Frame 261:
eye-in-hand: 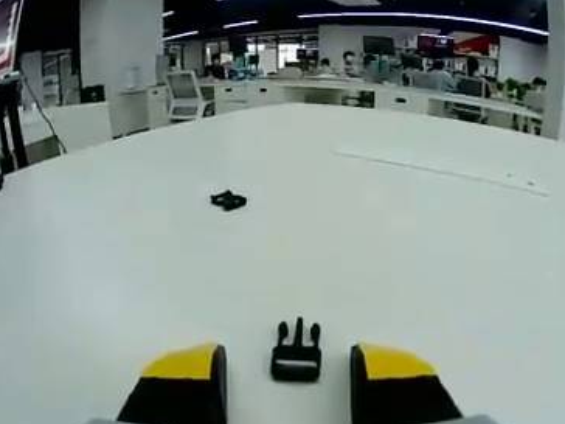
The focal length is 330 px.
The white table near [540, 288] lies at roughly 0.16 m from the camera.
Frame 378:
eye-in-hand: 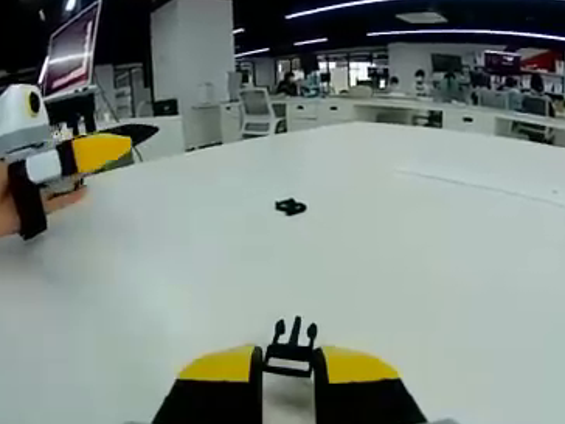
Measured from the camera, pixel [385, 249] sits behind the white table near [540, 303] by 0.09 m.
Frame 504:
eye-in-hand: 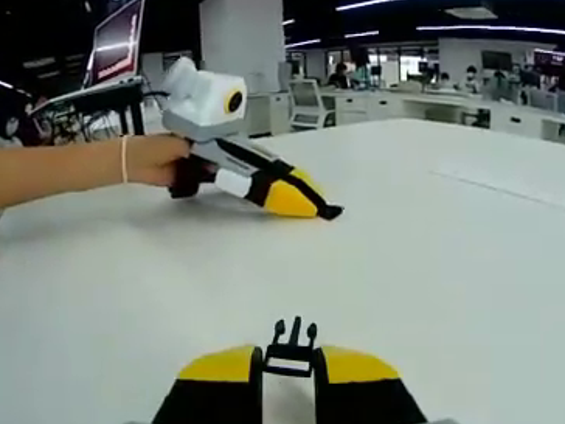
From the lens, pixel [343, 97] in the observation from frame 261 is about 3.02 m away.
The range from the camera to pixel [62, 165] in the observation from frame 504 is 0.30 m.
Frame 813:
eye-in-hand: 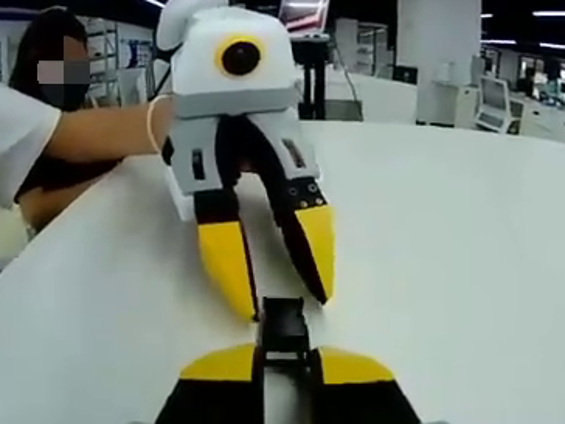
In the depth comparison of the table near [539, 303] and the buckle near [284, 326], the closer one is the buckle.
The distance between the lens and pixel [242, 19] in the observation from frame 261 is 4.92 m.
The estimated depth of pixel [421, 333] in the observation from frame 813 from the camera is 0.15 m.
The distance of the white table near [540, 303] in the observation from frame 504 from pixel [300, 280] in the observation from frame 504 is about 0.17 m.
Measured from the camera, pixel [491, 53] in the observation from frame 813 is 4.61 m away.
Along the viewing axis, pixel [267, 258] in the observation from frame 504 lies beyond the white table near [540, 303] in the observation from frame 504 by 0.09 m.
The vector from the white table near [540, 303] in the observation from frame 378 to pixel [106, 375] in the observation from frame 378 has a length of 0.26 m.
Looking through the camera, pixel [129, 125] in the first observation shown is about 4.26 m away.
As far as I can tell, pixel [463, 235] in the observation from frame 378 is 0.25 m from the camera.
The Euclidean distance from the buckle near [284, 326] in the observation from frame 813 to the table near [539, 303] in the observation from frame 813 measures 0.17 m.
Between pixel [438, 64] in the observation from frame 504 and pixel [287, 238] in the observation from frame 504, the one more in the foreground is pixel [287, 238] in the observation from frame 504.
